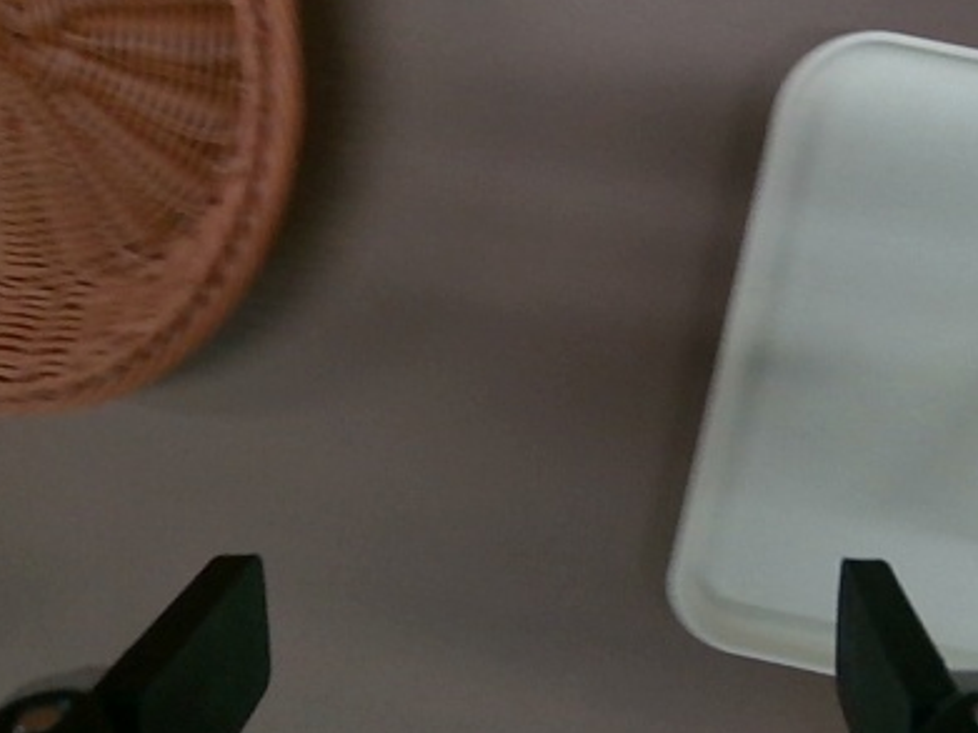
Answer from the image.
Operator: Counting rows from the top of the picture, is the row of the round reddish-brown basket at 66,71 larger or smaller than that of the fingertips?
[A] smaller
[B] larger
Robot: A
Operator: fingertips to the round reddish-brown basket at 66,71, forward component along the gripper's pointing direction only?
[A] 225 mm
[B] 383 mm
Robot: A
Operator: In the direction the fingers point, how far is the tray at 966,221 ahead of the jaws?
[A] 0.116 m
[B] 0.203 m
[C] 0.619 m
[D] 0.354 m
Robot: B
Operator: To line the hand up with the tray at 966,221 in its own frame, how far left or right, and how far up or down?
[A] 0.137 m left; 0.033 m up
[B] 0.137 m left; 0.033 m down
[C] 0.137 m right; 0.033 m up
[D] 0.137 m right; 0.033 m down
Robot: C
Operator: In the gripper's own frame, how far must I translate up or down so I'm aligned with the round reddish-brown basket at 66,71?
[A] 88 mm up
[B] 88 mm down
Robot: A
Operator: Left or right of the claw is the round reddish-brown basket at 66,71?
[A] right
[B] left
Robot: B
